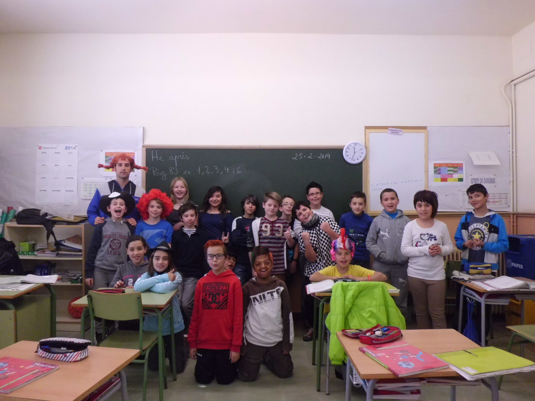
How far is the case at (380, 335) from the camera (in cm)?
199.7
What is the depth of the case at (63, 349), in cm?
173.5
